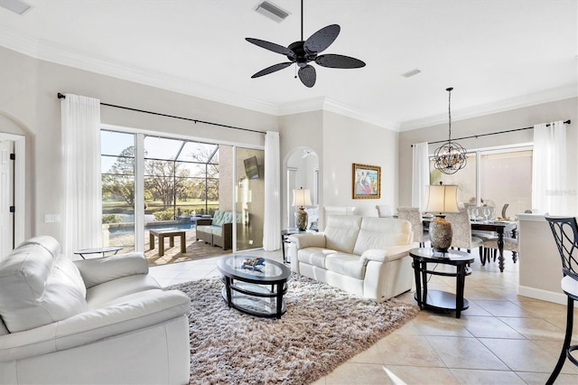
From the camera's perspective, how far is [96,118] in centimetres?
398

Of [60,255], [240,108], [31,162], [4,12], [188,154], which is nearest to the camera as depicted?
[60,255]

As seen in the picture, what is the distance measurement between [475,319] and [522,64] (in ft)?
12.3

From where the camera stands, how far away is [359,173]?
6.52 metres

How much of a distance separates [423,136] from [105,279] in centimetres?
729

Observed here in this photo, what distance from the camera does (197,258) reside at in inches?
210

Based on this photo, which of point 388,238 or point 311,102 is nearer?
point 388,238

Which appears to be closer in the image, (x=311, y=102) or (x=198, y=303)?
(x=198, y=303)

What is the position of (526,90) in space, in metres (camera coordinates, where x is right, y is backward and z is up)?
(4.39, -5.23, 1.87)

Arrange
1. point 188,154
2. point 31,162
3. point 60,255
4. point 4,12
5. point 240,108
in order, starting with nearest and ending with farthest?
point 60,255, point 4,12, point 31,162, point 240,108, point 188,154

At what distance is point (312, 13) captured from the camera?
2.97 m

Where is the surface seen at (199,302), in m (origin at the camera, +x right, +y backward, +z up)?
(-1.01, -3.17, -1.23)

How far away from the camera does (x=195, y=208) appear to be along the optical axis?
784 centimetres

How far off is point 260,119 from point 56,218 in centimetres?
382

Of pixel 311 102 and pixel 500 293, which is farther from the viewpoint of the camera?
pixel 311 102

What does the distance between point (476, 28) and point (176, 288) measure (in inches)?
186

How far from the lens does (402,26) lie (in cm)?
320

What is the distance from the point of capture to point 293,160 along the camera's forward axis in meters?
9.18

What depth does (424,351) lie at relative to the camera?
89.1 inches

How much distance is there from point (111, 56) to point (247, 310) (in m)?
3.87

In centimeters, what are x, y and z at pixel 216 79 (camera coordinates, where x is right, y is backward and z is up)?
(-122, -478, 189)

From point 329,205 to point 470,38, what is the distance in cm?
348

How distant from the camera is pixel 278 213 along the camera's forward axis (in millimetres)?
6051
